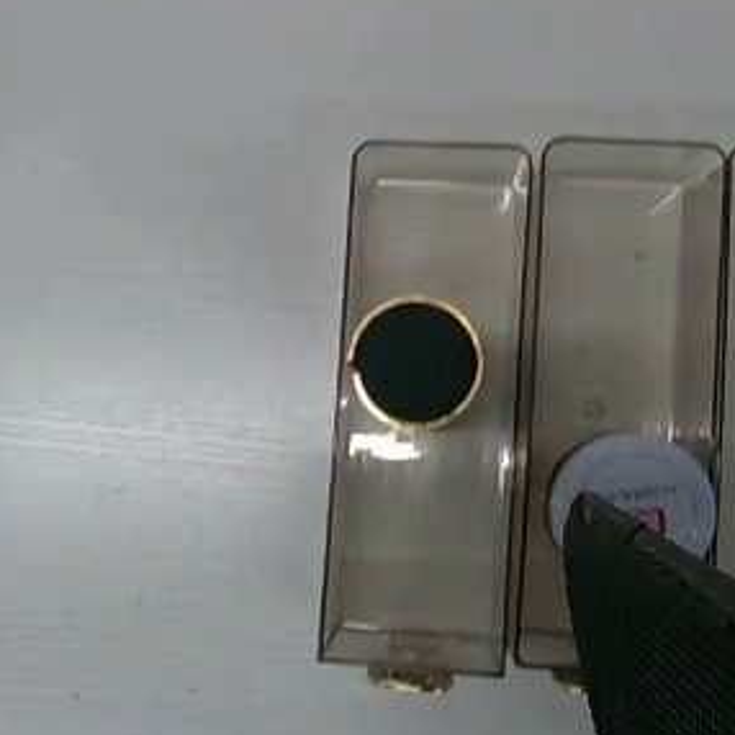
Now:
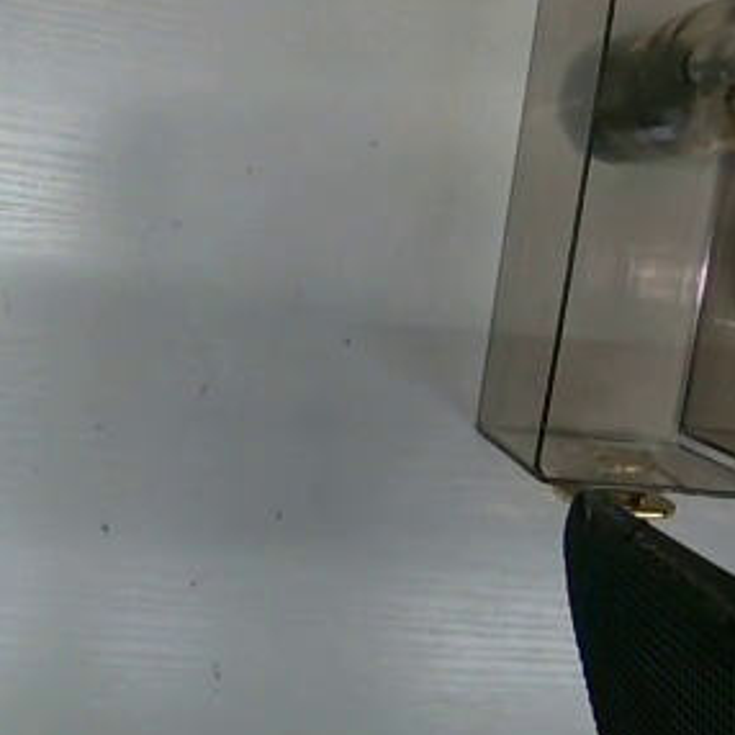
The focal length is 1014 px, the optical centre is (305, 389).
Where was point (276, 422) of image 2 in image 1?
[187, 623]
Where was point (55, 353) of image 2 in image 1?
[42, 576]
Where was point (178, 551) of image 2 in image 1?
[124, 714]
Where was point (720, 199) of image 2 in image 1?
[507, 453]
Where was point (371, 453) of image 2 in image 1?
[255, 646]
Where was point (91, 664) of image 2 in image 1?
out of view
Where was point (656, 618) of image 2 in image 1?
on the gripper
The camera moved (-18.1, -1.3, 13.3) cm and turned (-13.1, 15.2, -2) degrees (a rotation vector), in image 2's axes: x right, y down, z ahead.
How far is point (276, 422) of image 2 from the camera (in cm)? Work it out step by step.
In image 1: (187, 623)
Lens distortion: small
Corrected for the turn = (187, 623) rotated by (13.1, -15.2, 2) degrees = (-100, 384)
Disparity in x = -100 - 276 = -376 px
Pixels from centre = -100 - 305 = -405 px
Depth = (focal length · move right - pixels from centre · move ahead) / disparity = (1014 · (-18.1) - (-405) · 13.3) / (-376) = (-18353.4 - (-5386.5)) / (-376) = -12966.9 / (-376) = 34.5 cm
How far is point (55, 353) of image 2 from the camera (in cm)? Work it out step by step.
In image 1: (42, 576)
Lens distortion: small
Corrected for the turn = (42, 576) rotated by (13.1, -15.2, 2) degrees = (-271, 333)
Disparity in x = -271 - 55 = -326 px
Pixels from centre = -271 - 305 = -576 px
Depth = (focal length · move right - pixels from centre · move ahead) / disparity = (1014 · (-18.1) - (-576) · 13.3) / (-326) = (-18353.4 - (-7660.8)) / (-326) = -10692.6 / (-326) = 32.8 cm
